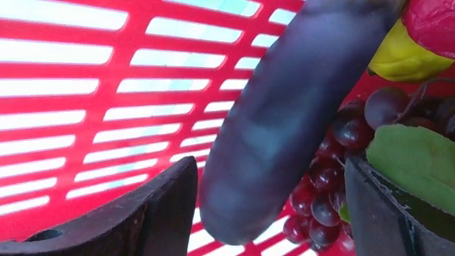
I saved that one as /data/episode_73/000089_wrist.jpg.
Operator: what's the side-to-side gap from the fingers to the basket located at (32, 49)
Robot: Left: 2.7 inches
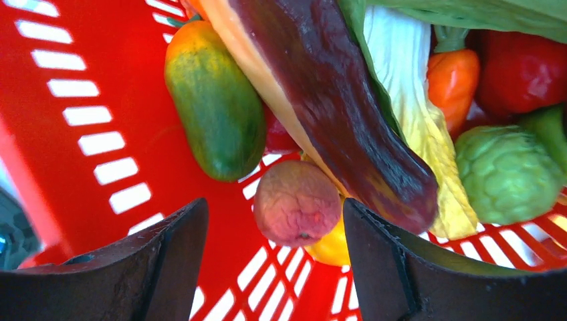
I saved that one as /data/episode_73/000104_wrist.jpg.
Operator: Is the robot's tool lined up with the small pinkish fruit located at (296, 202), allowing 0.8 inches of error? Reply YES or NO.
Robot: NO
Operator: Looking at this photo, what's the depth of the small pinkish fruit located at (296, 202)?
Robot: 7.5 inches
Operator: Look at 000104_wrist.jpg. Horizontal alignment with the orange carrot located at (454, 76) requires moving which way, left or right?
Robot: Right
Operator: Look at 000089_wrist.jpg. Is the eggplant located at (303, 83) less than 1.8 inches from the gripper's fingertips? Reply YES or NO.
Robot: YES
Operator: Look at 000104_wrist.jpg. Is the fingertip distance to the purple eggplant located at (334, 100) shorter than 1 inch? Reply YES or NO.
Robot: NO
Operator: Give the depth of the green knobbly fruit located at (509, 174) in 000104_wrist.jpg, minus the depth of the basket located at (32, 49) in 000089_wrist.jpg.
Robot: 3.1 inches
